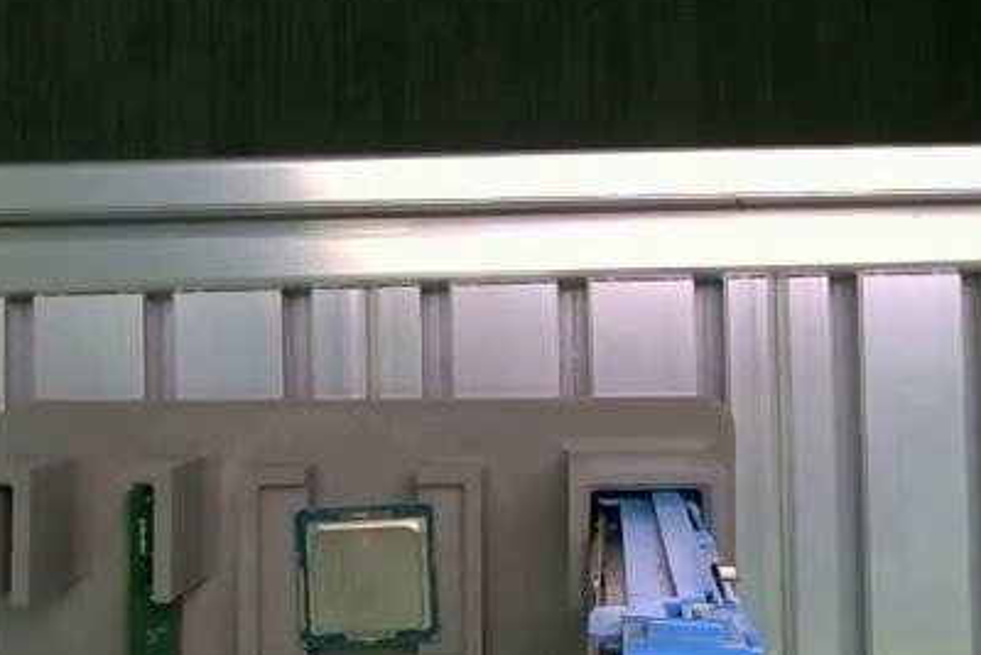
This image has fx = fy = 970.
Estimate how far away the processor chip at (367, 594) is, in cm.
25.9
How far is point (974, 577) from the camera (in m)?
0.28
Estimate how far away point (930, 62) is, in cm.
110.0
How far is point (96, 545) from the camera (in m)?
0.27
